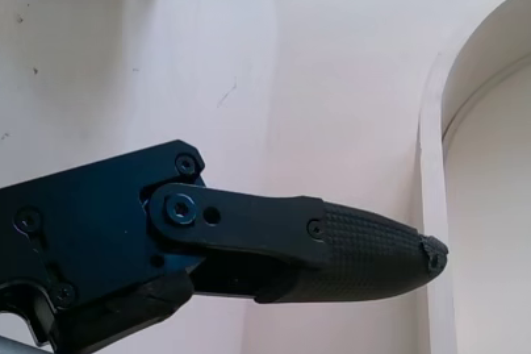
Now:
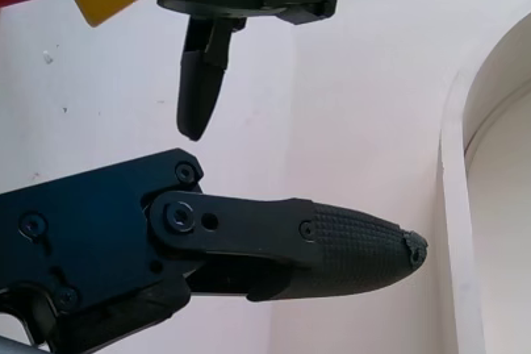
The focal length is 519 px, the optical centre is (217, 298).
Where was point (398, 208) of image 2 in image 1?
[376, 193]
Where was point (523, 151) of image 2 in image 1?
[500, 136]
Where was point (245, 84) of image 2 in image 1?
[224, 58]
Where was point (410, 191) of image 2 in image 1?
[389, 173]
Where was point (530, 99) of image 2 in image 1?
[508, 84]
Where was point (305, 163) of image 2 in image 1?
[286, 143]
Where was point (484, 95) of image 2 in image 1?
[464, 79]
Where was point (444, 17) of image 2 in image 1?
[428, 0]
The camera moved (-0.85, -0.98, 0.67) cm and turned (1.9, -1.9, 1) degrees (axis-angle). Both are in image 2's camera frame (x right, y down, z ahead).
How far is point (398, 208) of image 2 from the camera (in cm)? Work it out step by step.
Same point in image 1: (376, 193)
Lens distortion: small
Without the rotation = (376, 193) rotated by (-1.9, 1.9, -1) degrees = (392, 207)
Shift in x = 392 - 398 = -6 px, too small to triangulate
Depth by eye: about 102.9 cm
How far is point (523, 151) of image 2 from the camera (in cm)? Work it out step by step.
Same point in image 1: (500, 136)
Lens distortion: small
Without the rotation = (500, 136) rotated by (-1.9, 1.9, -1) degrees = (517, 147)
Shift in x = 517 - 523 = -6 px, too small to triangulate
Depth by eye: about 98.5 cm
